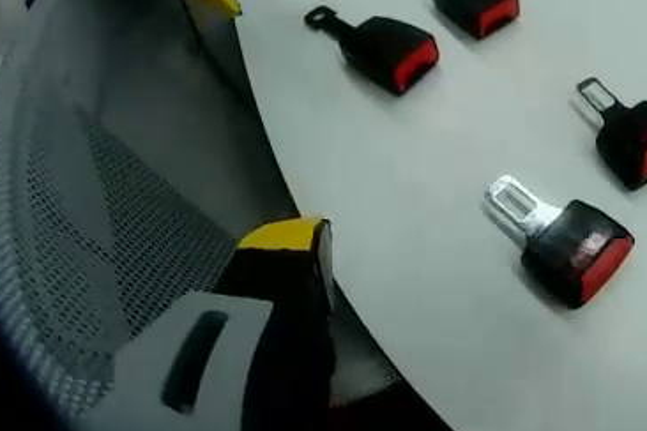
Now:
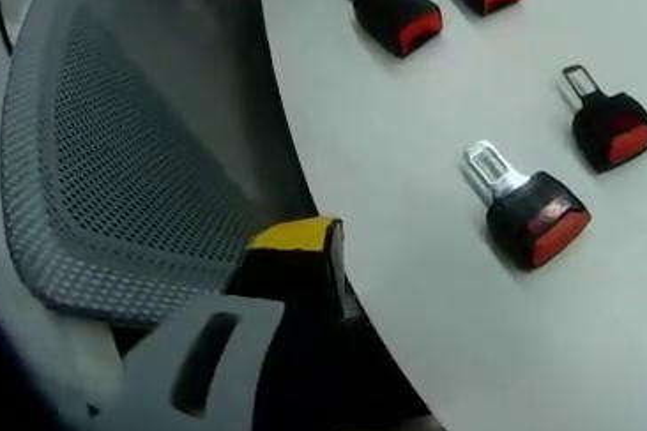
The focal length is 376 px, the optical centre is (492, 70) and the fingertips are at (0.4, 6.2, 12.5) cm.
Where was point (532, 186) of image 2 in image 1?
[567, 218]
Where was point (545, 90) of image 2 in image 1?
[561, 110]
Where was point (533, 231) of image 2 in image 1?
[577, 267]
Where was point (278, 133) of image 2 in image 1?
[279, 194]
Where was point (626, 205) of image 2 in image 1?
out of view
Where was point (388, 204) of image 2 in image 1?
[412, 256]
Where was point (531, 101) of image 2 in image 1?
[548, 123]
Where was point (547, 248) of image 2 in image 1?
[594, 282]
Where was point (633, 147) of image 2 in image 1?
out of view
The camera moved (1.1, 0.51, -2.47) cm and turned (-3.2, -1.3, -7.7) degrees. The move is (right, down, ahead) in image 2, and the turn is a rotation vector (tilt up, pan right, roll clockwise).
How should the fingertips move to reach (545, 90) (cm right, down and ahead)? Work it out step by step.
In image 1: (561, 110)
Lens distortion: small
Corrected for the turn = (561, 110) rotated by (3.2, 1.3, 7.7) degrees = (565, 98)
Parallax in x = 565 - 545 = 20 px
Pixels from centre = 565 - 492 = 73 px
Depth = (focal length * move right - pixels from centre * move ahead) / parallax = (376 * 1.1 - 73 * (-2.47)) / 20 = (413.6 - (-180.31)) / 20 = 593.91 / 20 = 29.7 cm
Right of the camera = (x - centre x) * depth / focal length = (545 - 492) * 29.7 / 376 = 4.2 cm
Down from the camera = (y - centre y) * depth / focal length = (90 - 70) * 29.7 / 376 = 1.6 cm
From the fingertips = (right, down, depth) - fingertips = (4.2, 1.6, 29.7) - (0.4, 6.2, 12.5) = (3.8, -4.6, 17.2) cm
Between the fingers? no
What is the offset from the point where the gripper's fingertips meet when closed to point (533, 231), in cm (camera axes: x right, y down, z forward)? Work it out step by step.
In image 1: (577, 267)
Lens distortion: too large to triangulate
Estimated depth ≈ 20.0 cm
Right of the camera ≈ 2.3 cm
Down from the camera ≈ 9.2 cm
From the fingertips = (right, down, depth) - fingertips = (2.3, 9.2, 20.0) - (0.4, 6.2, 12.5) = (1.9, 3.0, 7.5) cm
Between the fingers? no
